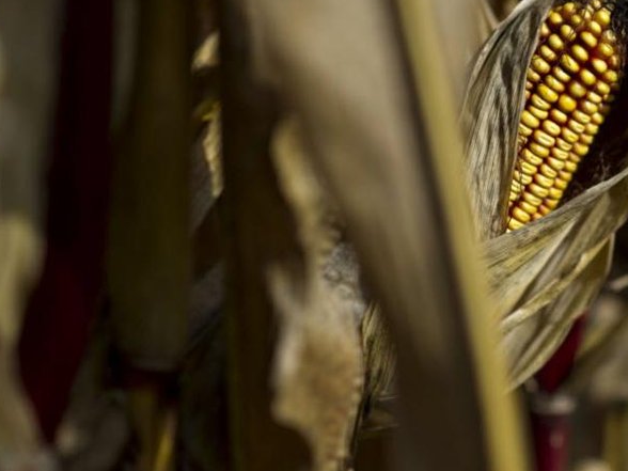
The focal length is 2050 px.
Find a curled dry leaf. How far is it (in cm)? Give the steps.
Pixel: (317, 315)
Endpoints: (295, 123), (330, 469)
Apparent size = sqrt((330 - 295)^2 + (469 - 123)^2) = 348 px
True size: about 15.6 cm
Distance from the camera = focal length * true size / apparent size = 2050 * 15.6 / 348 = 91.9 cm
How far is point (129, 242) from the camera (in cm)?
98.8
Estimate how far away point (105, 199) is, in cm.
97.0
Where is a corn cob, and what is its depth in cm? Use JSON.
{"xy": [563, 99], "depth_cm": 97.4}
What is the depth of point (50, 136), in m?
0.956
